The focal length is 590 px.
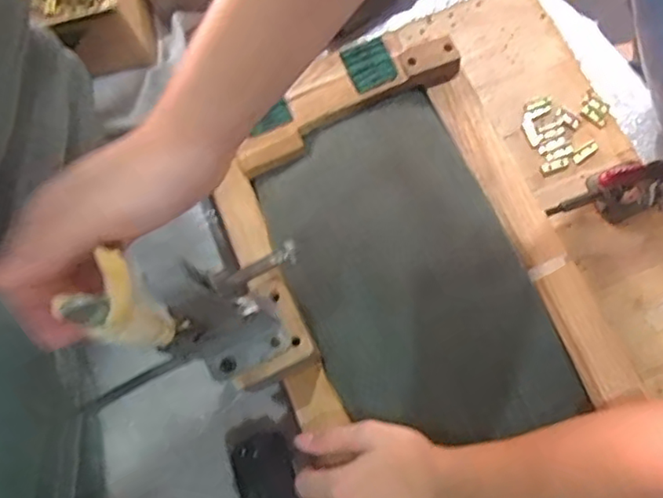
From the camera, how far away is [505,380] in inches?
19.53

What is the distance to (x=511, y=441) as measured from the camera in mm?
388

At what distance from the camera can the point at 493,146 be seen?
0.587 meters

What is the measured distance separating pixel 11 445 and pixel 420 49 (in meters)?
0.487

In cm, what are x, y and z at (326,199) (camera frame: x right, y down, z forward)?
(-0.2, -4.7, 57.6)

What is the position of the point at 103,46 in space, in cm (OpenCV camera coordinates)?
(-22.5, -20.2, 64.8)

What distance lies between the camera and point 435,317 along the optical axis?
1.709ft

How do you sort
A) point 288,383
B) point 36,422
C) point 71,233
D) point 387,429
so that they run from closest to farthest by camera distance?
point 71,233 < point 36,422 < point 387,429 < point 288,383

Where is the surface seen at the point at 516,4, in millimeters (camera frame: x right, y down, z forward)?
(216, -282, 681)

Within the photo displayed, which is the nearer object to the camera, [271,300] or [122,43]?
[271,300]

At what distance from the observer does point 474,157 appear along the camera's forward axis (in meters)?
0.581

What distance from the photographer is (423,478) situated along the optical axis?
0.422 m

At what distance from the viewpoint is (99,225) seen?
1.092 ft

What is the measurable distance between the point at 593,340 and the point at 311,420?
0.273m

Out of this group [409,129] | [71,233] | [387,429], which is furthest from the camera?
[409,129]

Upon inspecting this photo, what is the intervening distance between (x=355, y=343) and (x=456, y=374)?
0.302ft

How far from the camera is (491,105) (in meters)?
0.643

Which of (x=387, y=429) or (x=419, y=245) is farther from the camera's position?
(x=419, y=245)

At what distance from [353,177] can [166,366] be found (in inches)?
9.63

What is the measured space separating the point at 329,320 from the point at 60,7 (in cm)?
50.0

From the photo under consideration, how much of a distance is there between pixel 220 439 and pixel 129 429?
8.6cm

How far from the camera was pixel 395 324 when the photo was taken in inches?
20.62
